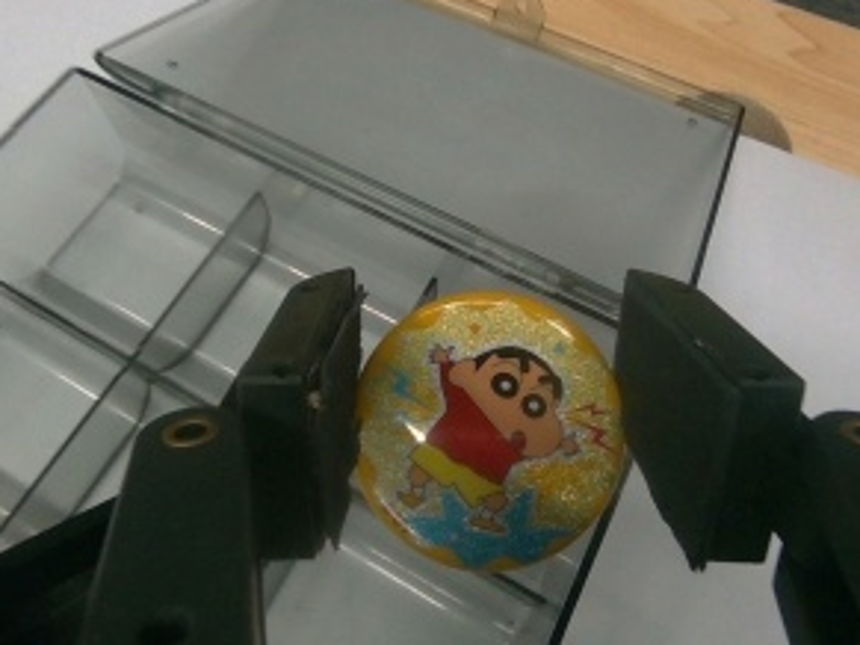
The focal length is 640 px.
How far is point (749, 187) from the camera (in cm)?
22.1
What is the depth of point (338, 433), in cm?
7.9
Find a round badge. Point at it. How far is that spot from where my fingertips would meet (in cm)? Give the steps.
Where the fingertips would meet: at (475, 327), depth ≈ 11.2 cm
Round badge: at (489, 406), depth ≈ 8.4 cm
Forward = object depth − fingertip depth = 8.4 − 11.2 = -2.8 cm
Right of the fingertips ≈ 0.0 cm
Down from the fingertips ≈ 0.9 cm
Total distance = √(forward² + right² + down²) = √((-2.8)² + 0.0² + 0.9²) = 2.9 cm
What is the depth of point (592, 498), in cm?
8.3
